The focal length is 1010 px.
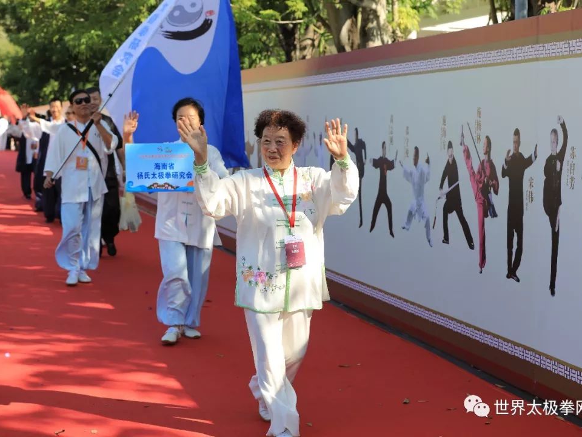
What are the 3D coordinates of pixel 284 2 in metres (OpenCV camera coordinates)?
(-0.14, -4.23, 19.70)

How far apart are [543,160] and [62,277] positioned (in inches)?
263

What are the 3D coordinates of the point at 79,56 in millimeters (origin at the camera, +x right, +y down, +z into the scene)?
(-6596, -5030, 31293)

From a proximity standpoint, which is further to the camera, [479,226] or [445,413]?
[479,226]

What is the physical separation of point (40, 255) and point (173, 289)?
5841 mm

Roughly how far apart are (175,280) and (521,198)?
2868 millimetres

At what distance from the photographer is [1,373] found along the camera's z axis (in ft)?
23.7

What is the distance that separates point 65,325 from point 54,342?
709 mm

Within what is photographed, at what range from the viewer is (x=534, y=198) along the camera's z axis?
6775mm

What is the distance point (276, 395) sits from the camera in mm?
5574

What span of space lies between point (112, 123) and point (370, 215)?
11.1 feet

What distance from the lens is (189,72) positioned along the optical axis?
9386 mm

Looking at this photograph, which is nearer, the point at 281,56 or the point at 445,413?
the point at 445,413

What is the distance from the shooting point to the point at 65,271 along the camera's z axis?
1215 centimetres

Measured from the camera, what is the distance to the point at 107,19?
77.6 feet

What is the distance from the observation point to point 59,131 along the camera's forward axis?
10.7 metres

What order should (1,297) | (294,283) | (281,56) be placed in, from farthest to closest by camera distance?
(281,56) > (1,297) > (294,283)

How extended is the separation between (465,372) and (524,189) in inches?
57.1

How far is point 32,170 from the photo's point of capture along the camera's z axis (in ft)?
72.1

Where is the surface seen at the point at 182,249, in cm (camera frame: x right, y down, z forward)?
(-88, 25, 816)

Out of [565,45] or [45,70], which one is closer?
[565,45]

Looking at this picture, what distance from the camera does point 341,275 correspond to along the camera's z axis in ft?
34.1

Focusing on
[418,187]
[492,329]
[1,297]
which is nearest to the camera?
[492,329]
